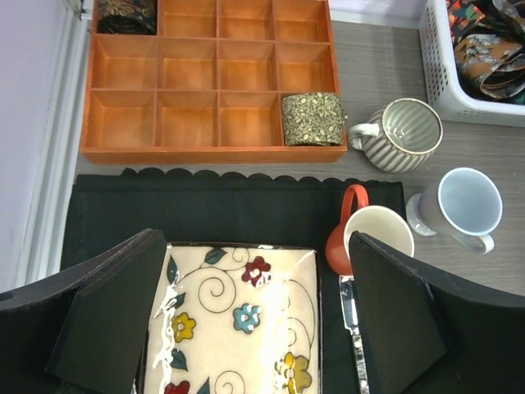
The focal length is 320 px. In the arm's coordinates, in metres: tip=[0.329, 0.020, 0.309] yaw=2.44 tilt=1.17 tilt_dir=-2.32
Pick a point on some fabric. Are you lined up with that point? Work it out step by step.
Fabric: pixel (314, 116)
Going straight down, the gripper lands at: (233, 274)
Offset right in the picture ≈ 0.097 m
Offset up in the picture ≈ 0.193 m
Picture right, in the arm's axes = (cos(yaw), sin(yaw)) = (cos(2.44), sin(2.44)) = (-0.764, 0.645)
Picture up, in the arm's axes = (-sin(yaw), cos(yaw)) = (-0.645, -0.764)
Move = offset right × picture right + offset up × picture up = 0.097 × (-0.764, 0.645) + 0.193 × (-0.645, -0.764) = (-0.199, -0.085) m
Target = tip + move = (0.329, 0.020) + (-0.199, -0.085) = (0.130, -0.065) m
Distance to move = √((-0.199)² + (-0.085)²) = 0.216 m
Lined up (within 0.02 m)? 0.216 ≥ 0.02, so no
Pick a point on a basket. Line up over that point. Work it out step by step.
Basket: pixel (447, 98)
Going straight down, the gripper lands at: (233, 274)
Offset right in the picture ≈ 0.299 m
Offset up in the picture ≈ 0.242 m
Picture right, in the arm's axes = (cos(yaw), sin(yaw)) = (cos(2.44), sin(2.44)) = (-0.764, 0.645)
Picture up, in the arm's axes = (-sin(yaw), cos(yaw)) = (-0.645, -0.764)
Move = offset right × picture right + offset up × picture up = 0.299 × (-0.764, 0.645) + 0.242 × (-0.645, -0.764) = (-0.385, 0.008) m
Target = tip + move = (0.329, 0.020) + (-0.385, 0.008) = (-0.056, 0.028) m
Distance to move = √((-0.385)² + 0.008²) = 0.385 m
Lined up before the move (within 0.02 m)? 0.385 ≥ 0.02, so no
